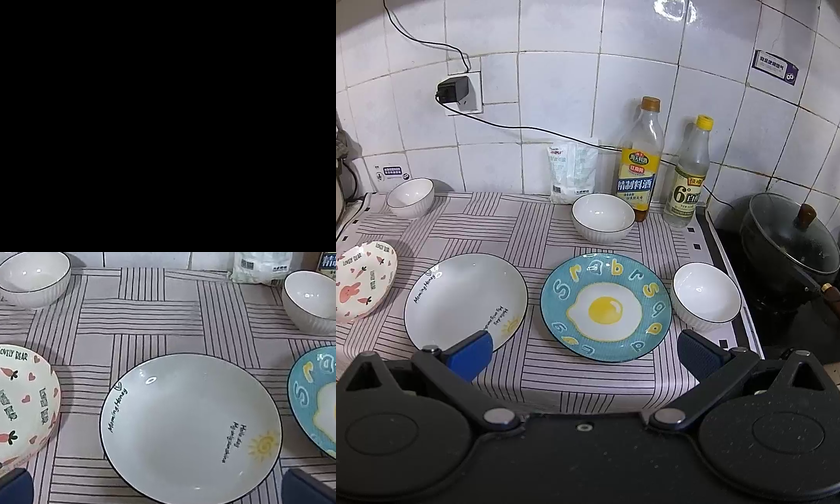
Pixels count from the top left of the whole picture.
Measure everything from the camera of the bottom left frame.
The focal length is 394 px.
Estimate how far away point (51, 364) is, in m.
0.516
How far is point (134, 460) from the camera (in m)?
0.413
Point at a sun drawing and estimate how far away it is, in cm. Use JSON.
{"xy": [263, 447], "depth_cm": 41.9}
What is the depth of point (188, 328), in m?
0.563
